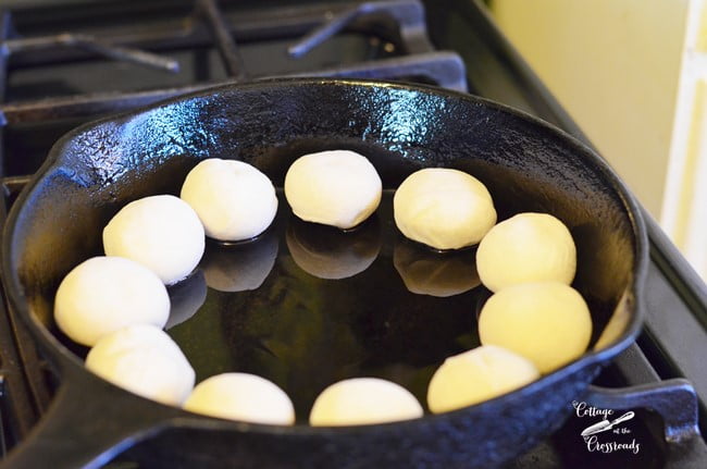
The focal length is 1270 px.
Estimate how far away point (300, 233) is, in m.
0.672
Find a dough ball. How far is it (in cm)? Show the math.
Position in the image: (478, 378)
Edge pixels: (428, 393), (530, 361)
Apparent size = sqrt((530 - 428)^2 + (393 - 361)^2) = 107 px
Real size ≈ 4.4 cm
Depth = focal length * real size / apparent size = 1270 * 4.4 / 107 = 52.2 cm
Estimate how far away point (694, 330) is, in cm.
60.4
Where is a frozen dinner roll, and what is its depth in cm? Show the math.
Position in the image: (109, 298)
Edge pixels: (54, 308), (165, 289)
Apparent size = sqrt((165 - 54)^2 + (308 - 289)^2) = 113 px
Real size ≈ 5.1 cm
Depth = focal length * real size / apparent size = 1270 * 5.1 / 113 = 57.3 cm
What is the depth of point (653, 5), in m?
0.768
